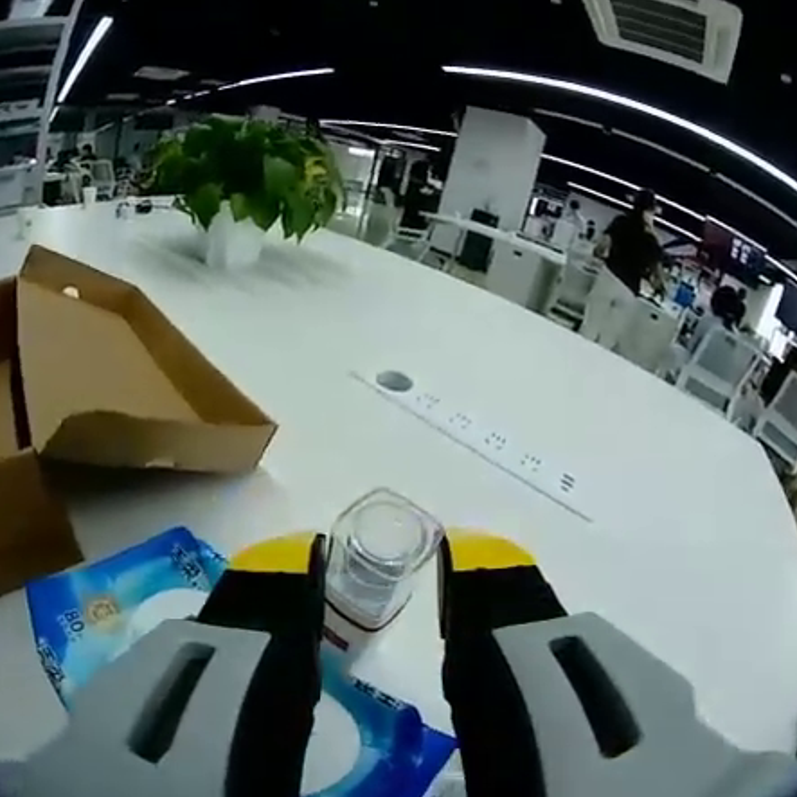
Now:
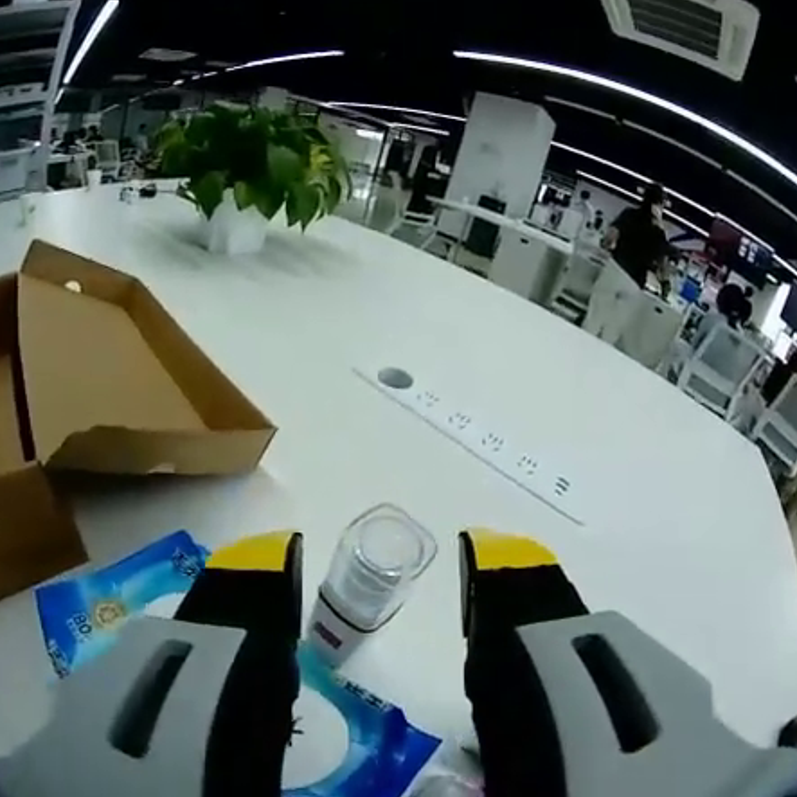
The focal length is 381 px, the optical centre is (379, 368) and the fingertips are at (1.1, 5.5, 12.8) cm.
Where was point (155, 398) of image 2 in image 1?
[154, 399]
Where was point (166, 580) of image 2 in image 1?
[164, 576]
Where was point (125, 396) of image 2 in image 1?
[123, 394]
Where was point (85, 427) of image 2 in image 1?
[83, 410]
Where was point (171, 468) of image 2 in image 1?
[170, 462]
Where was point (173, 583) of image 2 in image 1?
[172, 580]
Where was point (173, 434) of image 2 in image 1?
[172, 424]
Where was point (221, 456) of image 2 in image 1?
[221, 452]
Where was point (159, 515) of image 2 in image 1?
[156, 512]
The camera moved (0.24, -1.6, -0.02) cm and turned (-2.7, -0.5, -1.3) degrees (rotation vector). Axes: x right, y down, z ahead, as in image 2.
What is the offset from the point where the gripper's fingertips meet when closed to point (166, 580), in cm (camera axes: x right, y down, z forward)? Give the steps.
Same point in image 1: (164, 576)
Lens distortion: too large to triangulate
Estimated depth ≈ 14.5 cm
Right of the camera ≈ -10.6 cm
Down from the camera ≈ 10.5 cm
Offset = (right, down, depth) - fingertips = (-10.6, 10.5, 14.5) - (1.1, 5.5, 12.8) = (-11.7, 5.0, 1.7) cm
Between the fingers? no
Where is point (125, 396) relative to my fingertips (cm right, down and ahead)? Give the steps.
Same point in image 1: (123, 394)
Lens distortion: noticeable, but triangulation still works here
Corrected for the turn = (123, 394) rotated by (2.7, 0.5, 1.3) degrees = (128, 370)
Disparity in y = 370 - 396 = -26 px
Pixels from centre = 370 - 368 = 2 px
Depth = (focal length · move down - pixels from centre · move ahead) / disparity = (381 · (-1.6) - 2 · (-0.02)) / (-26) = (-609.6 - (-0.04)) / (-26) = -609.56 / (-26) = 23.4 cm
Right of the camera ≈ -18.7 cm
Down from the camera ≈ 2.1 cm
Offset = (right, down, depth) - fingertips = (-18.7, 2.1, 23.4) - (1.1, 5.5, 12.8) = (-19.8, -3.4, 10.6) cm
Between the fingers? no
